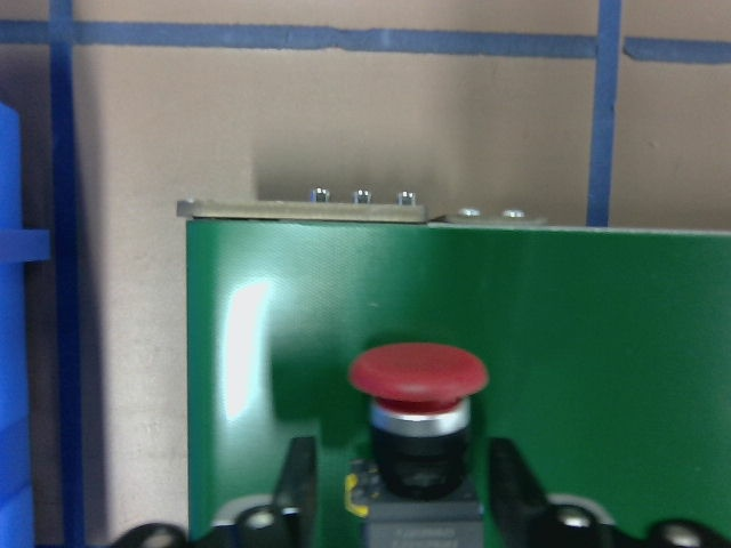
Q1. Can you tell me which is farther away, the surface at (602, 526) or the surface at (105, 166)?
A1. the surface at (105, 166)

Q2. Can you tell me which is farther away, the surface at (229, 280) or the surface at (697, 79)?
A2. the surface at (697, 79)

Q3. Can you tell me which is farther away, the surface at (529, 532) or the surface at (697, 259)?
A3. the surface at (697, 259)

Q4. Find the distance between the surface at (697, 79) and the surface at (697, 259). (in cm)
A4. roughly 10.9 cm

